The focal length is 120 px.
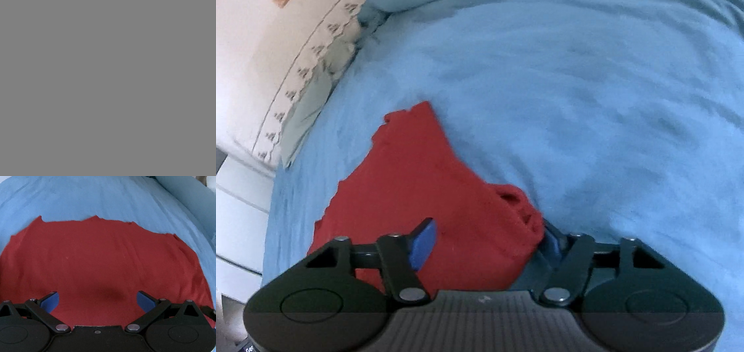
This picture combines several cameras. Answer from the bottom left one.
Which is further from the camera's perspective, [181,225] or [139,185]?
[139,185]

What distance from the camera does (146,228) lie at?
30.7cm

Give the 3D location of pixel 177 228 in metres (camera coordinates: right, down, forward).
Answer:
(0.242, -0.120, 0.351)

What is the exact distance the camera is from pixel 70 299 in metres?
0.16

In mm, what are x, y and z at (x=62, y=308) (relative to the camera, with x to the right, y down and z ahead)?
(-62, 61, 151)

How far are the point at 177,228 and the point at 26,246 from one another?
43.9cm

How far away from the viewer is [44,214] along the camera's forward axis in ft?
0.88

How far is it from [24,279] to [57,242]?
3.73 inches

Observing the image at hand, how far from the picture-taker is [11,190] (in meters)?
0.34

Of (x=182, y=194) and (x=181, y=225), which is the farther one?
(x=182, y=194)

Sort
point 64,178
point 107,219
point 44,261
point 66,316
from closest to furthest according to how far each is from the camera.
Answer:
point 66,316 → point 44,261 → point 107,219 → point 64,178

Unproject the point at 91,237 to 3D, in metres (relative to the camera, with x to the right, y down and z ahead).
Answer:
(-0.034, -0.054, 0.241)

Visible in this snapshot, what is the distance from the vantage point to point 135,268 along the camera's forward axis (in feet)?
0.70

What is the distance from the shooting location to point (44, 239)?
0.22 meters

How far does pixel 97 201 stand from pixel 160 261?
0.858 feet

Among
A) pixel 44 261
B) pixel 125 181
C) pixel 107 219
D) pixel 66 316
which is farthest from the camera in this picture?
pixel 125 181

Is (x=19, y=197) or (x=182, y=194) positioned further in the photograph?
(x=182, y=194)

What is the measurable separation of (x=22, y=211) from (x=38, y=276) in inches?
9.63

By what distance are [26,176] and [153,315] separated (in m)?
0.87

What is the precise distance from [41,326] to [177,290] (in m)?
0.23

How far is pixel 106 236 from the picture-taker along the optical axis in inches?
9.86

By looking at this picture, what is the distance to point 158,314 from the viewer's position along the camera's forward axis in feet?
0.24

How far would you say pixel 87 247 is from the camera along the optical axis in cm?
22.5
